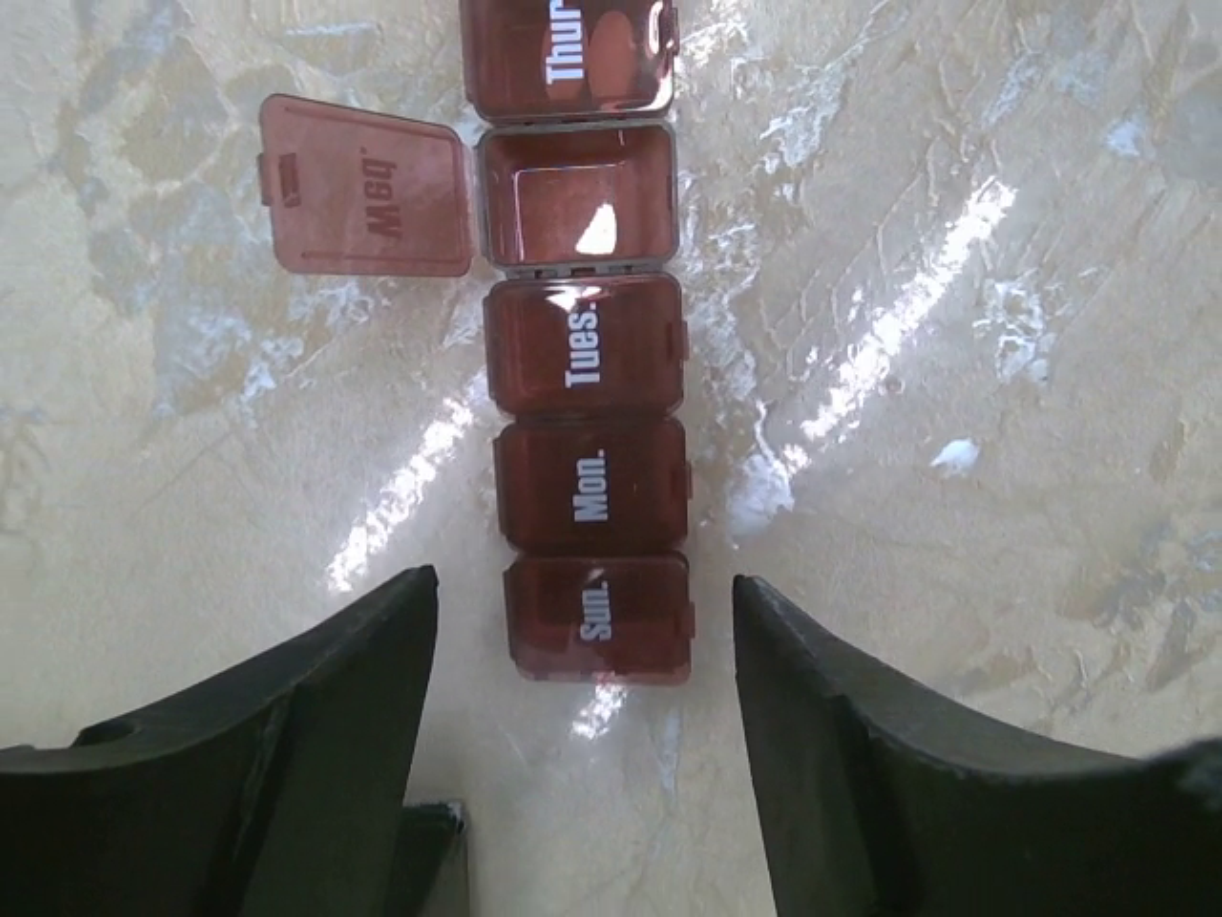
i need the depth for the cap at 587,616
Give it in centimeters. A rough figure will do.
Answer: Its depth is about 16 cm.
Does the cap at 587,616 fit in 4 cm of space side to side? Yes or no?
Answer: Yes.
